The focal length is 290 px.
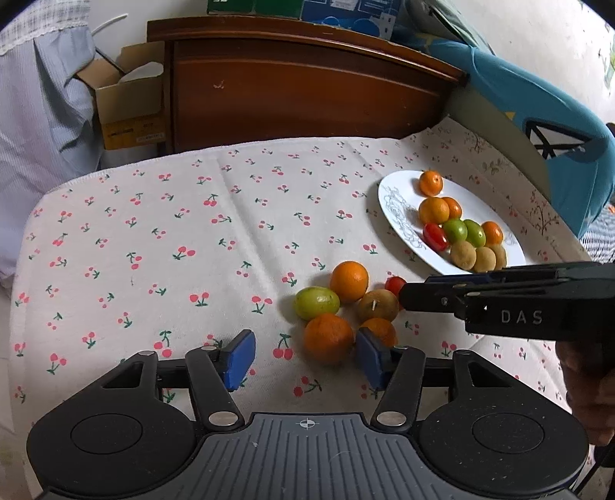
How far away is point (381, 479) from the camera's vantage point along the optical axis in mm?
43

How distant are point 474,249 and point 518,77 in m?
0.314

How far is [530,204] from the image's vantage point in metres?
0.315

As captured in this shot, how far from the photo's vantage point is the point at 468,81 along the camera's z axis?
369 millimetres

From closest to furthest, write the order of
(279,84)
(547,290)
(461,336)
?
(547,290) → (461,336) → (279,84)

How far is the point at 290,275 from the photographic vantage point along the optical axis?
219 mm

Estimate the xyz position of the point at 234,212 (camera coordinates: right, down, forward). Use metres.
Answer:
(-0.067, -0.048, 0.251)

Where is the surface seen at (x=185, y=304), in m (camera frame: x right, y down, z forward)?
(-0.085, 0.027, 0.185)

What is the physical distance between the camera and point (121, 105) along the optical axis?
36.0 cm

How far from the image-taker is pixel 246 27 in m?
0.245

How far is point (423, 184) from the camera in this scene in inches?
12.92

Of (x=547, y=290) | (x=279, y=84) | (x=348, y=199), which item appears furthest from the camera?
(x=279, y=84)

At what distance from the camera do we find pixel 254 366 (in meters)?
0.167

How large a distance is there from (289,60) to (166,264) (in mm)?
299

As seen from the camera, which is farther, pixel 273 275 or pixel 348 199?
pixel 348 199

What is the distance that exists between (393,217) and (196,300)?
19.8 cm

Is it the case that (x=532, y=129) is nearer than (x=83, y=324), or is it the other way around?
(x=83, y=324)

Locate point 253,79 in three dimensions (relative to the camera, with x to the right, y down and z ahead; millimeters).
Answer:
(-73, -246, 316)

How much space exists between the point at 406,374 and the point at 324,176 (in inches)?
10.84

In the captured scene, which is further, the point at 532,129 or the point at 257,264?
the point at 532,129

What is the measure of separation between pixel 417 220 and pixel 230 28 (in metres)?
0.316

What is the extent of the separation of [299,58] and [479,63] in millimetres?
311

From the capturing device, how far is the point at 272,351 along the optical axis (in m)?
0.176
